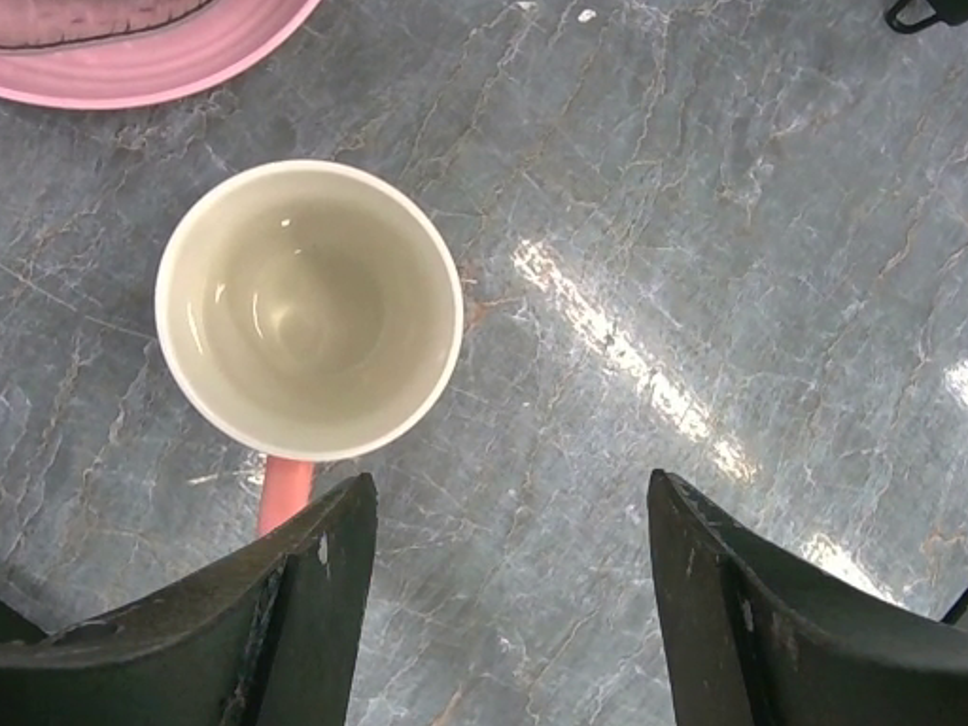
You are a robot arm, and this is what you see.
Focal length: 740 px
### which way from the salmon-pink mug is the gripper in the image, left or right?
Right.

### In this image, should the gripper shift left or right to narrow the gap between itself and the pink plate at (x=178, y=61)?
Left.

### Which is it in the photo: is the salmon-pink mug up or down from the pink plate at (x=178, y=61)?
Down.

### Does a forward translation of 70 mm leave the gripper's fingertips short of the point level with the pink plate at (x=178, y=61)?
Yep.

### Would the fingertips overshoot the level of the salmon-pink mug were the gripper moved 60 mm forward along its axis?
Nope.

